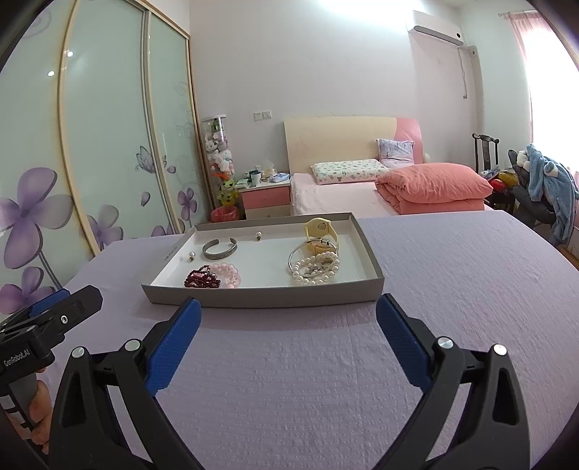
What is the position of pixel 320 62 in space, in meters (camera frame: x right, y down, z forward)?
(0.317, -1.739, 1.743)

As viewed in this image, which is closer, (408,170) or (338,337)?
(338,337)

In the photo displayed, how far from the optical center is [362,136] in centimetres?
202.4

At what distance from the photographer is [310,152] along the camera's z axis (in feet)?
6.878

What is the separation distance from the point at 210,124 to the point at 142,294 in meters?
2.039

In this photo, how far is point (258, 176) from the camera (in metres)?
2.045

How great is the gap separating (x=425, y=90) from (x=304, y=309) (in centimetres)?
279.2

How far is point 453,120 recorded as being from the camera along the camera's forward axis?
75.37 inches

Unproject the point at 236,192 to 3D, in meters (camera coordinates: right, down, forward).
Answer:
(-0.525, -0.415, 2.137)

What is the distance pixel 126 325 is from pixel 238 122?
2207 millimetres

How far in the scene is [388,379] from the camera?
15.5 centimetres

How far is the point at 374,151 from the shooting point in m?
2.077

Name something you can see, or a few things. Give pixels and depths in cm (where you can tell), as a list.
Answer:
- bed [362,195]: 149.9 cm
- silver cuff [219,249]: 40.8 cm
- yellow watch [320,231]: 39.2 cm
- wardrobe [101,144]
- shallow grey tray [253,298]: 25.1 cm
- silver bangle [314,269]

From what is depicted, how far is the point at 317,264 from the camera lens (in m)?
0.330

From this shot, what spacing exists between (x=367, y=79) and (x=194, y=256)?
7.867 ft

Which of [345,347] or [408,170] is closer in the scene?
[345,347]

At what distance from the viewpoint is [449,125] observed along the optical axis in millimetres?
1951

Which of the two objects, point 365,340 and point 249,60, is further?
point 249,60
